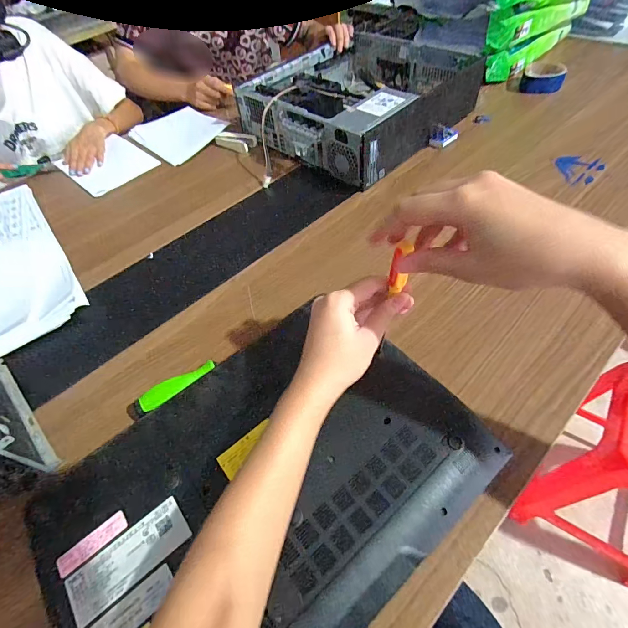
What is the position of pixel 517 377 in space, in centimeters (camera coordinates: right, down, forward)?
(22.8, 7.1, 40.4)

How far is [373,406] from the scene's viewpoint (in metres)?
0.353

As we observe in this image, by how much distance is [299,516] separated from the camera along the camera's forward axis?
303 millimetres

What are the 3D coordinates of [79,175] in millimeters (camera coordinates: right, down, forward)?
(-481, -283, 738)

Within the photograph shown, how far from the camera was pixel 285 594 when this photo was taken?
0.276 meters

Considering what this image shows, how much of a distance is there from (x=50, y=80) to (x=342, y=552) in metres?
1.085

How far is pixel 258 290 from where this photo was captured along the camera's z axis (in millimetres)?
516

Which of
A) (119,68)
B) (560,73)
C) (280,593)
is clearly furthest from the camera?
(119,68)

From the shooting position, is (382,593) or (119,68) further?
(119,68)

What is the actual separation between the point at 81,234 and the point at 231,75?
80.1cm

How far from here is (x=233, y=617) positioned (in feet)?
0.718

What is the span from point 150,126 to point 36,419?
2.358 ft

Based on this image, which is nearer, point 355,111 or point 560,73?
point 355,111

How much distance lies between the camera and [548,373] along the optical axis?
15.80 inches

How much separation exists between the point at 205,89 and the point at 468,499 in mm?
968

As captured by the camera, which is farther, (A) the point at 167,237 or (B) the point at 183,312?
(A) the point at 167,237

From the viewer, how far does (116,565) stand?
0.295 meters

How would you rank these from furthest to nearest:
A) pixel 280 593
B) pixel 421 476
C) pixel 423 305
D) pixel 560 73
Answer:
pixel 560 73 → pixel 423 305 → pixel 421 476 → pixel 280 593

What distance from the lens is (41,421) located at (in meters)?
0.413

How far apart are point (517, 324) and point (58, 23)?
198.5 cm

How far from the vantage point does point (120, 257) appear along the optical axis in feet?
1.926

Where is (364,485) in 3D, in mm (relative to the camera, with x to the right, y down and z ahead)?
(44, 151, 318)

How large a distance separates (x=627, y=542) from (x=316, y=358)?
114.6 cm
